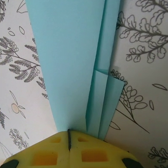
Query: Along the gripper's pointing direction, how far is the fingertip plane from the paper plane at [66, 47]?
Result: 6 millimetres
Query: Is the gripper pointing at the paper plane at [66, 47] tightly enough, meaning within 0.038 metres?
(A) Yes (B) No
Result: (B)
